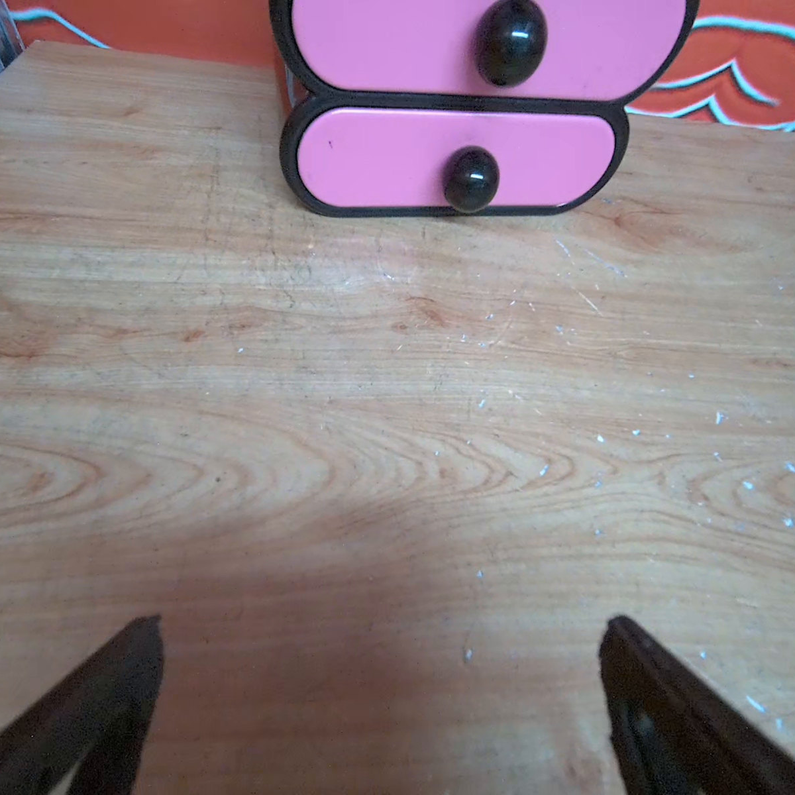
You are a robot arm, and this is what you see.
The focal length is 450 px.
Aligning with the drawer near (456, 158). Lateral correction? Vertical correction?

Move the gripper 4.4 cm to the right and 8.2 cm up.

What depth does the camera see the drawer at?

Depth: 23.7 cm.

